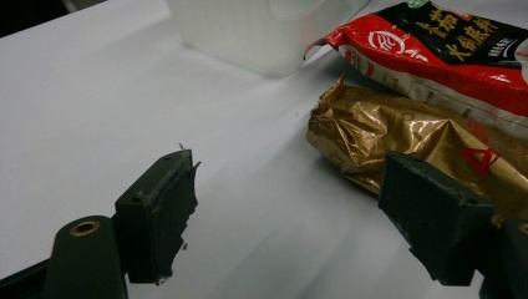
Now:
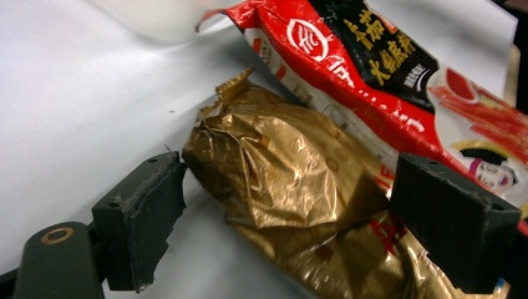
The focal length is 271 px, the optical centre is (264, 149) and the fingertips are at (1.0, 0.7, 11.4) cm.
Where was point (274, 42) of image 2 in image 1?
[361, 49]
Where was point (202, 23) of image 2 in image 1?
[307, 52]
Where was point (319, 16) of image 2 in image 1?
[392, 25]
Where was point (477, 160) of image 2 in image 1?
out of view
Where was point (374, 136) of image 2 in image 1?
[458, 95]
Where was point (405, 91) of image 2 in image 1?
[489, 60]
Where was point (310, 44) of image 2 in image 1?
[389, 45]
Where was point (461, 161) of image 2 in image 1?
out of view
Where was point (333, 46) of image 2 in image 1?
[408, 42]
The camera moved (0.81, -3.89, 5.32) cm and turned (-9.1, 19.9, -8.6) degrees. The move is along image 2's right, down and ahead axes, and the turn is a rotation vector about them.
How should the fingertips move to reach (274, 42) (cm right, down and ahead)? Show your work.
In image 1: (361, 49)
Lens distortion: small
Corrected for the turn = (361, 49) rotated by (9.1, -19.9, 8.6) degrees = (283, 15)
Shift in y = 15 − 42 = -27 px
Pixels from centre = 15 − 149 = -134 px
Depth = (focal length × move down − pixels from centre × move ahead) / shift = (271 × (-3.89) − (-134) × 5.32) / (-27) = (-1054.19 − (-712.88)) / (-27) = -341.31 / (-27) = 12.6 cm
Right of the camera = (x − centre x) × depth / focal length = (274 − 264) × 12.6 / 271 = 0.5 cm
Down from the camera = (y − centre y) × depth / focal length = (42 − 149) × 12.6 / 271 = -5.0 cm
From the fingertips = (right, down, depth) − fingertips = (0.5, -5.0, 12.6) − (1.0, 0.7, 11.4) = (-0.5, -5.7, 1.2) cm
Between the fingers? no
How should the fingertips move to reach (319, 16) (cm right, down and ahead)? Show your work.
In image 1: (392, 25)
Lens distortion: small
Corrected for the turn = (392, 25) rotated by (9.1, -19.9, 8.6) degrees = (314, -1)
Shift in y = -1 − 16 = -17 px
Pixels from centre = -1 − 149 = -150 px
Depth = (focal length × move down − pixels from centre × move ahead) / shift = (271 × (-3.89) − (-150) × 5.32) / (-17) = (-1054.19 − (-798)) / (-17) = -256.19 / (-17) = 15.1 cm
Right of the camera = (x − centre x) × depth / focal length = (319 − 264) × 15.1 / 271 = 3.1 cm
Down from the camera = (y − centre y) × depth / focal length = (16 − 149) × 15.1 / 271 = -7.4 cm
From the fingertips = (right, down, depth) − fingertips = (3.1, -7.4, 15.1) − (1.0, 0.7, 11.4) = (2.1, -8.1, 3.7) cm
Between the fingers? no
